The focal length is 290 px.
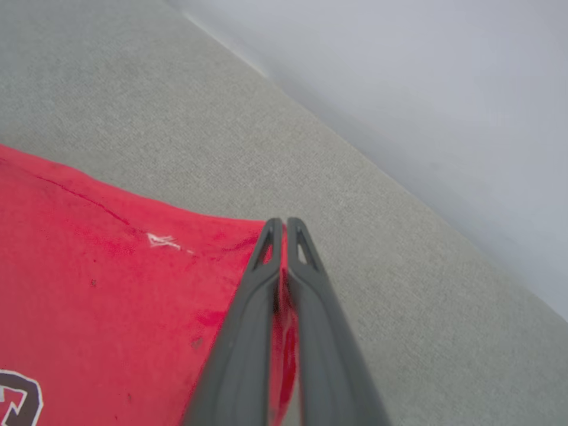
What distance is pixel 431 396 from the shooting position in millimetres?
252

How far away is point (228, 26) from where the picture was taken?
576 millimetres

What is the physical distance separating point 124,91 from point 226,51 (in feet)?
0.481

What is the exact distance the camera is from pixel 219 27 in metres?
0.593

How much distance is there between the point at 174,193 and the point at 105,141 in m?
0.091

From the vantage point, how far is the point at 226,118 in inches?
12.90

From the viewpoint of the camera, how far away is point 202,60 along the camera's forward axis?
0.363 meters

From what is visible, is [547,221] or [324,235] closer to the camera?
[324,235]

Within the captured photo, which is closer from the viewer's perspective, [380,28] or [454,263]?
[454,263]

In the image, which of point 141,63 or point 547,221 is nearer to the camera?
point 141,63

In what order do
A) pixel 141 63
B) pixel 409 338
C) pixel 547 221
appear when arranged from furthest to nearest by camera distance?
pixel 547 221 > pixel 141 63 > pixel 409 338

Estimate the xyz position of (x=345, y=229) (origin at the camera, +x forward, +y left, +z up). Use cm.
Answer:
(30.0, -6.3, -1.6)

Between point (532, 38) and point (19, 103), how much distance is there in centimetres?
54.2

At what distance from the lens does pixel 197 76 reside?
13.71 inches

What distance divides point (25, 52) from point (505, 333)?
0.607 metres

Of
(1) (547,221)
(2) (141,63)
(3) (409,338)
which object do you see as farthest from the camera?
(1) (547,221)

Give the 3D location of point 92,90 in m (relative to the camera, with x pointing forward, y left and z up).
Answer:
(0.305, 0.208, 0.133)

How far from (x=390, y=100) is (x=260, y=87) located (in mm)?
217

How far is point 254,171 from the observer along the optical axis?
0.304 m

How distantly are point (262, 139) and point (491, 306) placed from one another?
1.007 ft

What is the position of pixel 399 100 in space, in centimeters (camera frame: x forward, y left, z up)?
(44.5, -17.9, 17.4)

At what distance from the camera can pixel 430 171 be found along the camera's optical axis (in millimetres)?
497

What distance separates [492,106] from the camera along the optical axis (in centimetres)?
36.6
